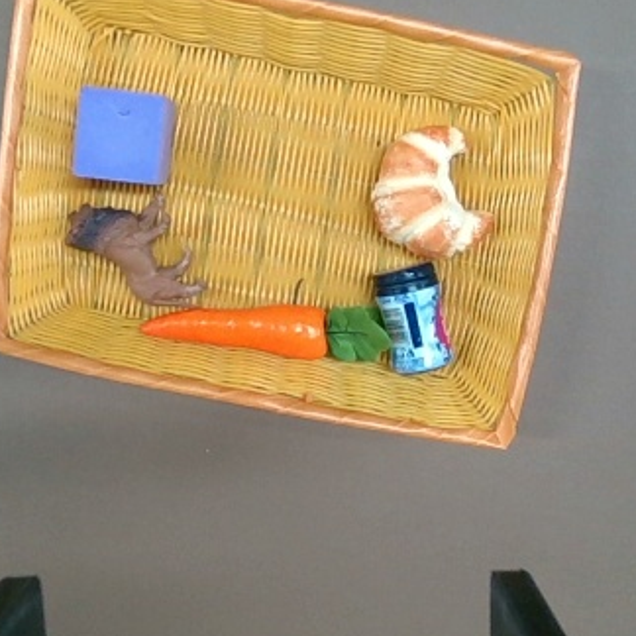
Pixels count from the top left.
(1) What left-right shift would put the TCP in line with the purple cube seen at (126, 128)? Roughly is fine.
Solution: left: 0.12 m
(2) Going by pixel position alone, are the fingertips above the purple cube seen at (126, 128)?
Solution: no
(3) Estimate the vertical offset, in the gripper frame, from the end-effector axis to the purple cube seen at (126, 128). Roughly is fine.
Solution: up: 0.14 m
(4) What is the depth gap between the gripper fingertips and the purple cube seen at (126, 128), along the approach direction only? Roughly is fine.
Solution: ~0.38 m
